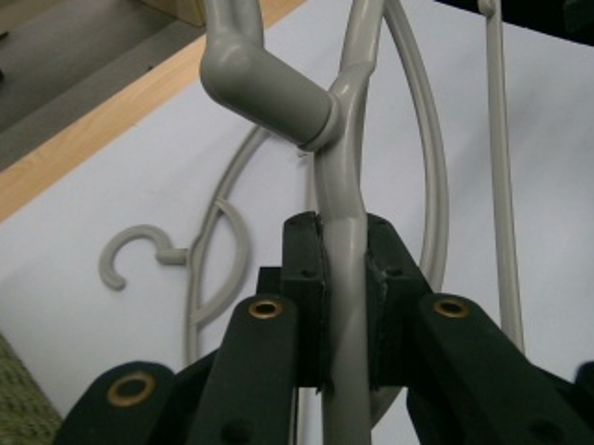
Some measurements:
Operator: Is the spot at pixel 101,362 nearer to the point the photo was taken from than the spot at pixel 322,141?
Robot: No
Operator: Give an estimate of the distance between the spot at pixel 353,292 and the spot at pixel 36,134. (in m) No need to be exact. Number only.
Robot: 1.58
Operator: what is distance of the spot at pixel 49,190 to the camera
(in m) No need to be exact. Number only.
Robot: 0.40
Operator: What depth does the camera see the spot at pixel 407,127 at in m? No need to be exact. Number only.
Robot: 0.42
